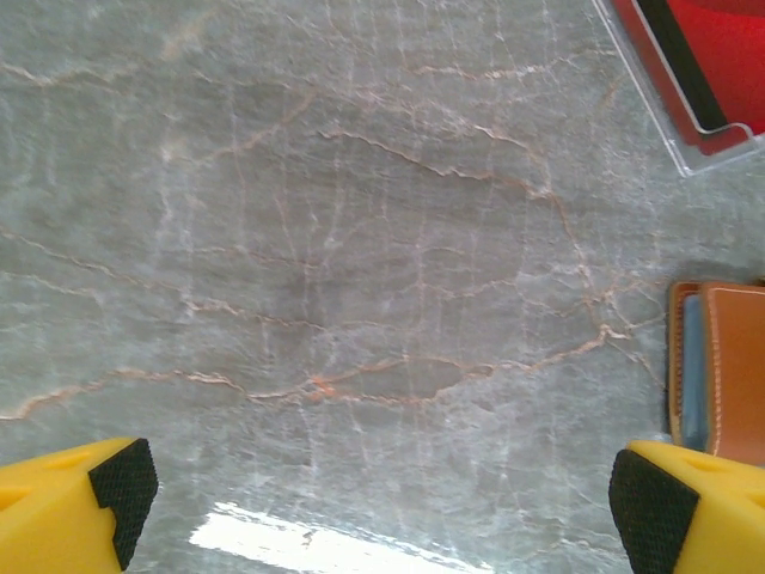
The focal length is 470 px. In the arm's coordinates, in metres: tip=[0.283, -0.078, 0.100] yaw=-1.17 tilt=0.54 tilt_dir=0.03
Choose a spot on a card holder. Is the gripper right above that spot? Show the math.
Card holder: pixel (715, 401)
Spot straight below the gripper: (335, 388)
Gap right in the picture ≈ 0.151 m
Gap up in the picture ≈ -0.010 m
Picture right, in the arm's axes = (cos(yaw), sin(yaw)) = (cos(-1.17), sin(-1.17)) = (0.390, -0.921)
Picture up, in the arm's axes = (-sin(yaw), cos(yaw)) = (0.921, 0.390)
Move = gap right * picture right + gap up * picture up = 0.151 * (0.390, -0.921) + (-0.010) * (0.921, 0.390) = (0.050, -0.143) m
Goal = tip + move = (0.283, -0.078) + (0.050, -0.143) = (0.333, -0.221) m
Distance to move = sqrt(0.050^2 + (-0.143)^2) = 0.151 m
Lined up (within 0.02 m)? 0.151 >= 0.02, so no
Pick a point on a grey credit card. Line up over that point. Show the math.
Grey credit card: pixel (695, 423)
Spot straight below the gripper: (335, 388)
Gap right in the picture ≈ 0.151 m
Gap up in the picture ≈ -0.021 m
Picture right, in the arm's axes = (cos(yaw), sin(yaw)) = (cos(-1.17), sin(-1.17)) = (0.390, -0.921)
Picture up, in the arm's axes = (-sin(yaw), cos(yaw)) = (0.921, 0.390)
Move = gap right * picture right + gap up * picture up = 0.151 * (0.390, -0.921) + (-0.021) * (0.921, 0.390) = (0.040, -0.147) m
Goal = tip + move = (0.283, -0.078) + (0.040, -0.147) = (0.323, -0.225) m
Distance to move = sqrt(0.040^2 + (-0.147)^2) = 0.152 m
Lined up to begin with (within 0.02 m)? 0.152 >= 0.02, so no
